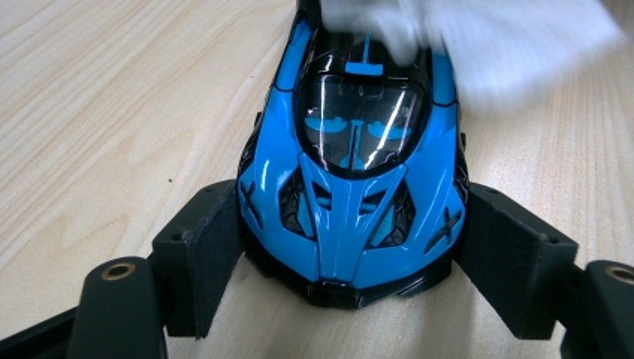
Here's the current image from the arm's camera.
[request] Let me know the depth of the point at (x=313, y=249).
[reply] 8 centimeters
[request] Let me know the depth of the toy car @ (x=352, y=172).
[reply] 8 centimeters
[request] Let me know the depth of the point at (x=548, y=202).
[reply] 11 centimeters
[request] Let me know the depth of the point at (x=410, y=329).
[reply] 9 centimeters
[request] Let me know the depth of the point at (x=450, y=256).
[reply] 8 centimeters
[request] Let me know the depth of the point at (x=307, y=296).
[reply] 9 centimeters
